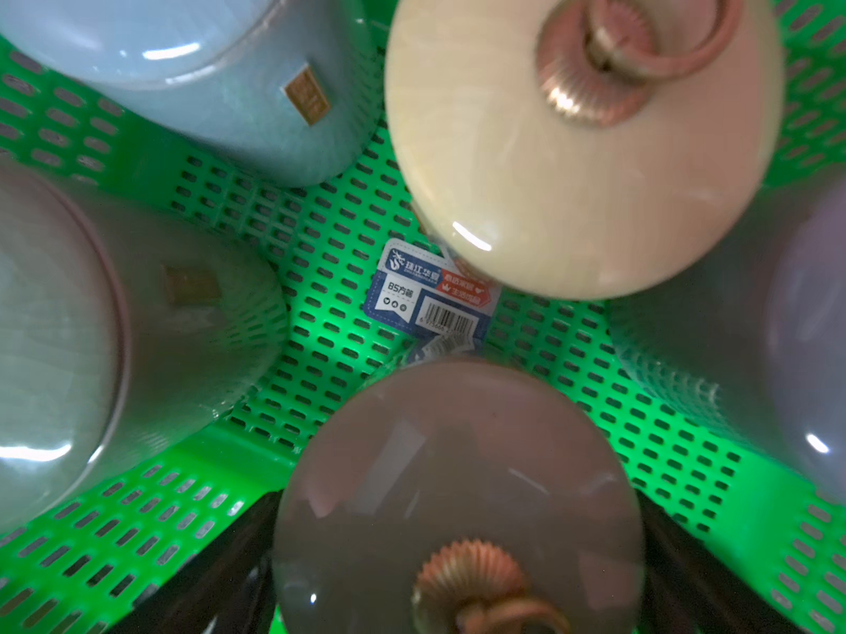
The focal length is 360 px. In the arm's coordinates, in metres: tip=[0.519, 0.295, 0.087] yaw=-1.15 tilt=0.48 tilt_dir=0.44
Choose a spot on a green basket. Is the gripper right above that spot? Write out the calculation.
Green basket: at (59, 577)
Going straight down, the gripper lands at: (448, 513)
Gap right in the picture ~ -0.112 m
Gap up in the picture ~ -0.022 m
Picture right, in the arm's axes = (cos(yaw), sin(yaw)) = (cos(-1.15), sin(-1.15)) = (0.408, -0.913)
Picture up, in the arm's axes = (-sin(yaw), cos(yaw)) = (0.913, 0.408)
Move = gap right * picture right + gap up * picture up = -0.112 * (0.408, -0.913) + (-0.022) * (0.913, 0.408) = (-0.066, 0.093) m
Target = tip + move = (0.519, 0.295) + (-0.066, 0.093) = (0.453, 0.388) m
Length of the move = sqrt((-0.066)**2 + 0.093**2) = 0.114 m
Lined up (within 0.02 m)? 0.114 >= 0.02, so no
